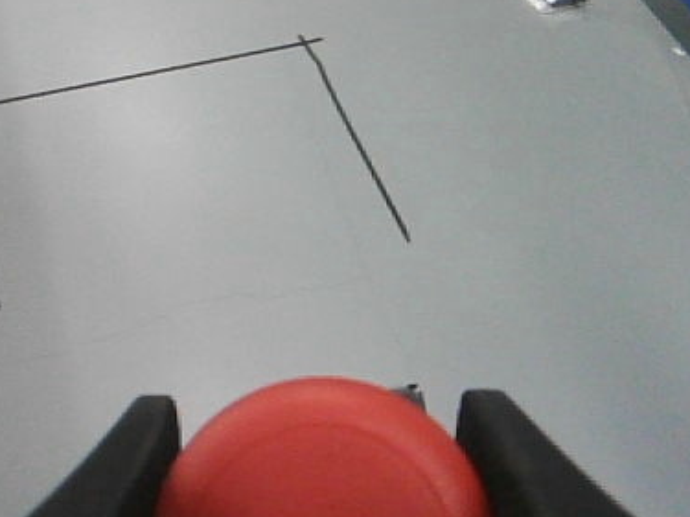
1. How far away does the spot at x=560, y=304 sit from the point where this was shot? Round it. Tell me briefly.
The range from the camera to the spot at x=560, y=304 is 135 centimetres.
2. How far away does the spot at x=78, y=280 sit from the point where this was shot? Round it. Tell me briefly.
The range from the camera to the spot at x=78, y=280 is 132 centimetres.
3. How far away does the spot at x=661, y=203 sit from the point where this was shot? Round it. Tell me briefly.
The range from the camera to the spot at x=661, y=203 is 147 centimetres.
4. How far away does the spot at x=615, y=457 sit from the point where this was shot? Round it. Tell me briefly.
The range from the camera to the spot at x=615, y=457 is 121 centimetres.
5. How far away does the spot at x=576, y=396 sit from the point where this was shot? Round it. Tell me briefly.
The range from the camera to the spot at x=576, y=396 is 126 centimetres.
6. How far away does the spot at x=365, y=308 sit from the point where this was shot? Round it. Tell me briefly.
The range from the camera to the spot at x=365, y=308 is 132 centimetres.
